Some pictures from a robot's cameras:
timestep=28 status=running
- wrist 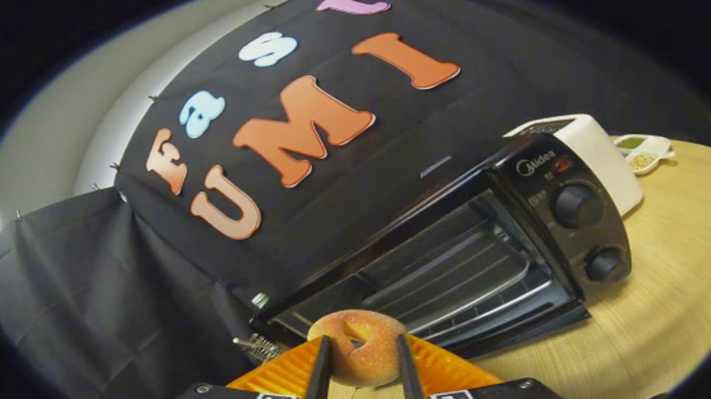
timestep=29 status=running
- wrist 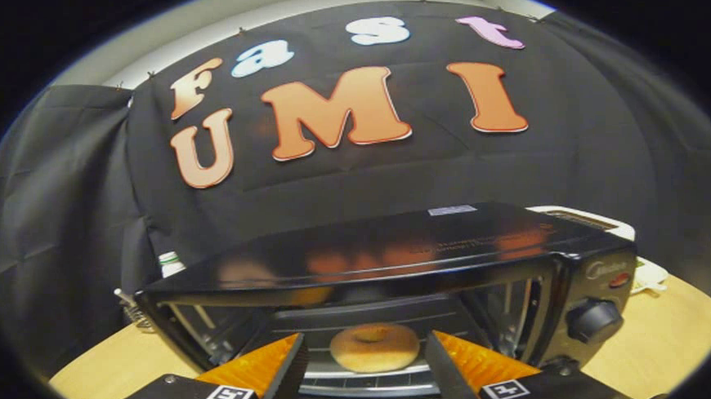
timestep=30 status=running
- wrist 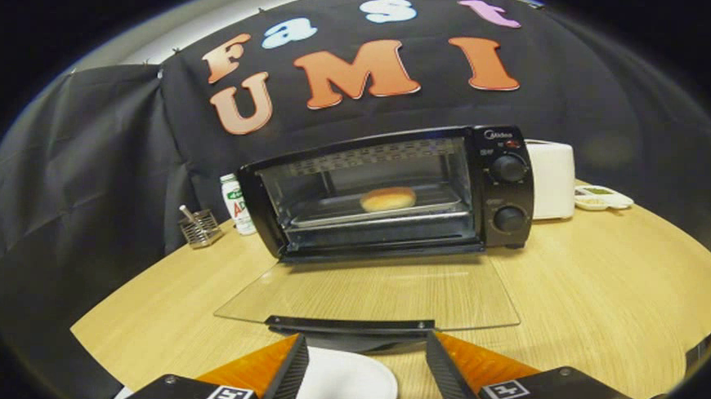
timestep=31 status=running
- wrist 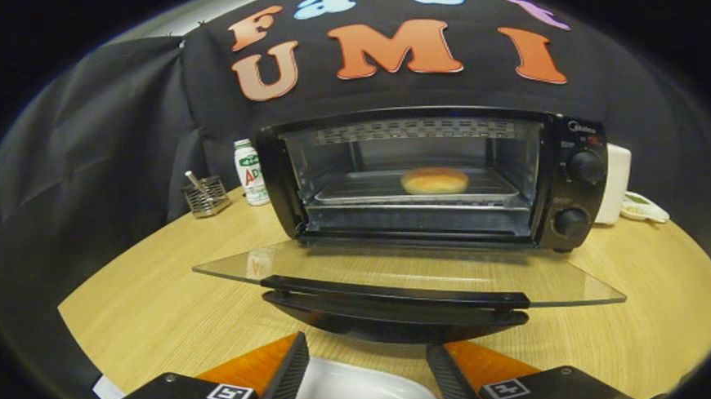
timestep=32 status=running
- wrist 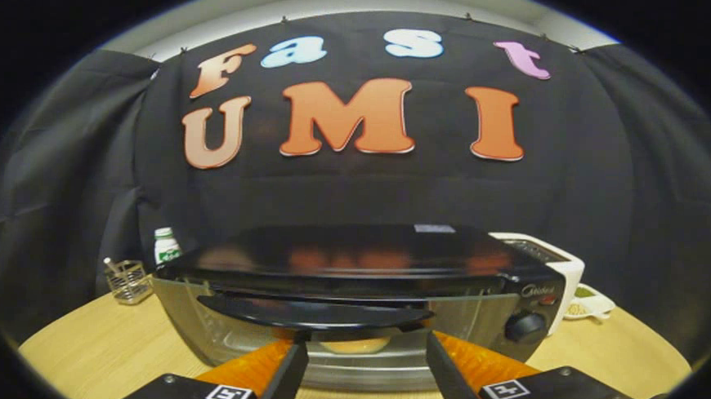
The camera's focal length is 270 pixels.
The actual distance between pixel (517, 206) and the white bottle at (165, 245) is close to 947 millimeters.
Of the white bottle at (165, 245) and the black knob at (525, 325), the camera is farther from the white bottle.
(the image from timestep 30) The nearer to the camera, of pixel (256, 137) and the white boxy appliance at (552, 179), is the white boxy appliance at (552, 179).
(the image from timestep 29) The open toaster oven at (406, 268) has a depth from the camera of 120 millimeters.
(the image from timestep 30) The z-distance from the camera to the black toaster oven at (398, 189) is 360 millimeters.
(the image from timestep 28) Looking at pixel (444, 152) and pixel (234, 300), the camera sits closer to pixel (444, 152).
